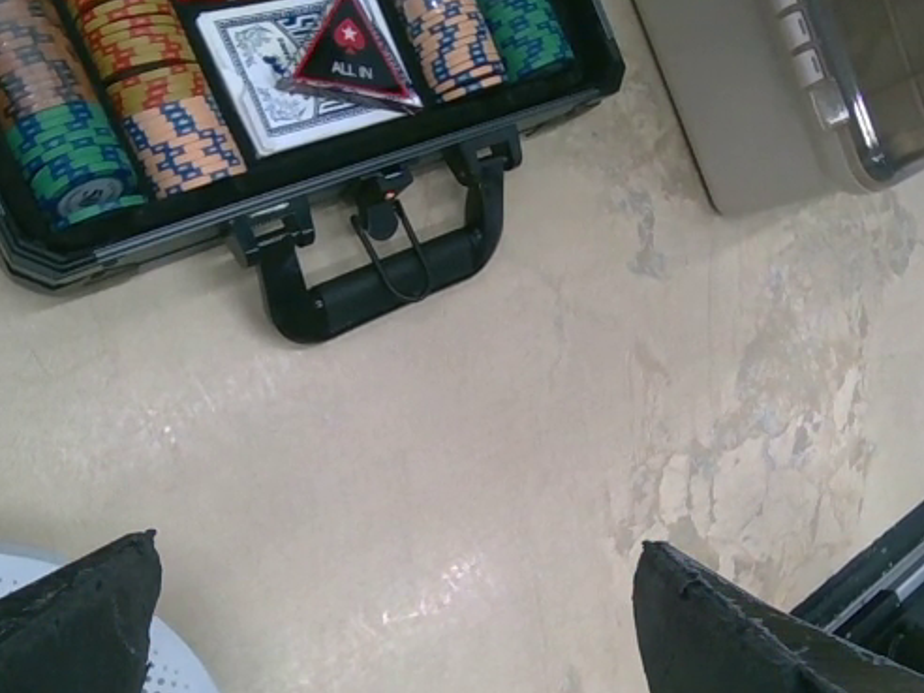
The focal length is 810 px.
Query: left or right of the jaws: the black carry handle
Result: left
